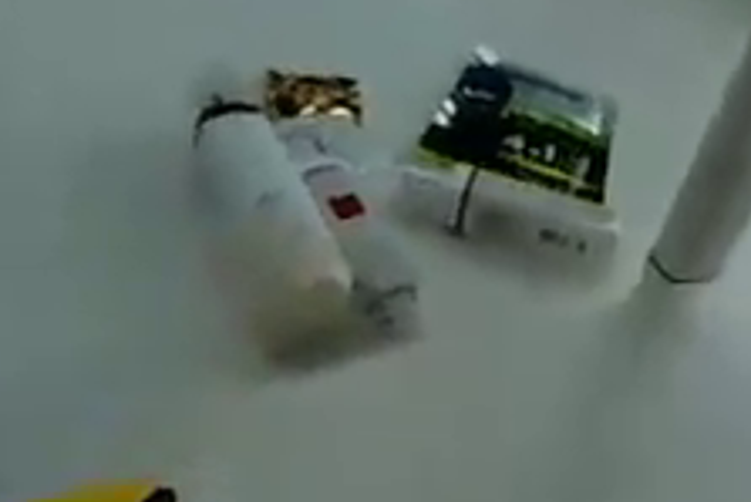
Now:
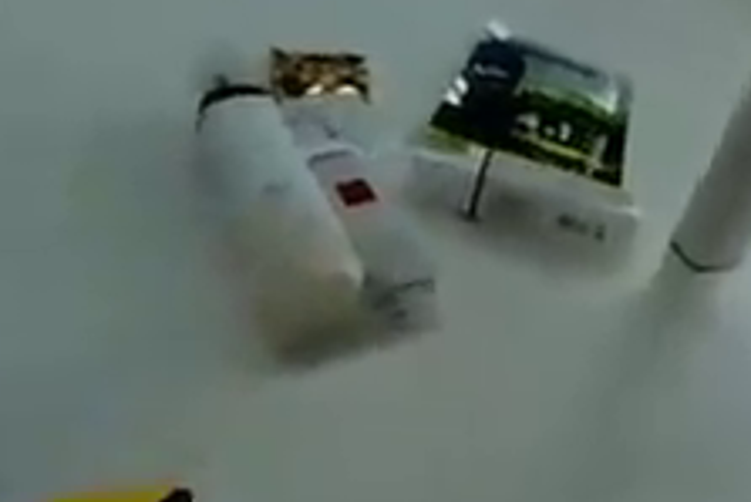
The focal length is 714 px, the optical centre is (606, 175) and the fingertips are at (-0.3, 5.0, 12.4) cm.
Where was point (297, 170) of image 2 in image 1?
[290, 181]
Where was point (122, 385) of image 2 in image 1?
[118, 388]
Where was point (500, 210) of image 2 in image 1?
[485, 225]
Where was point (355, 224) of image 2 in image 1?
[344, 233]
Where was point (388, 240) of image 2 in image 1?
[376, 248]
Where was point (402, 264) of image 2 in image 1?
[388, 271]
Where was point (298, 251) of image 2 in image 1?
[289, 260]
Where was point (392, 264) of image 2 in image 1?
[378, 270]
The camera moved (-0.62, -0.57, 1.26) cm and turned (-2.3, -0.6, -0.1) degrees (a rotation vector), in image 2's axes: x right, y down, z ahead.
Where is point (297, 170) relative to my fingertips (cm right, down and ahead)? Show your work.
Match in image 1: (290, 181)
Lens distortion: too large to triangulate
Depth ≈ 28.9 cm
Right of the camera ≈ -13.4 cm
Down from the camera ≈ -0.2 cm
Offset = (right, down, depth) - fingertips = (-13.4, -0.2, 28.9) - (-0.3, 5.0, 12.4) = (-13.1, -5.2, 16.5) cm
Would closing now pinch that exact spot? no
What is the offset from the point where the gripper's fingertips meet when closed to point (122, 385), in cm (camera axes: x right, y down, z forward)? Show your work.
Match in image 1: (118, 388)
Lens distortion: noticeable, but triangulation still works here
Corrected for the turn = (118, 388) rotated by (2.3, 0.6, 0.1) degrees = (134, 355)
Parallax in y = 355 - 385 = -30 px
Pixels from centre = 355 - 175 = 180 px
Depth = (focal length × move down - pixels from centre × move ahead) / parallax = (714 × (-0.57) - 180 × 1.26) / (-30) = (-406.98 - 226.8) / (-30) = -633.78 / (-30) = 21.1 cm
Right of the camera ≈ -17.9 cm
Down from the camera ≈ 7.8 cm
Offset = (right, down, depth) - fingertips = (-17.9, 7.8, 21.1) - (-0.3, 5.0, 12.4) = (-17.6, 2.8, 8.7) cm
Would closing now pinch that exact spot? no
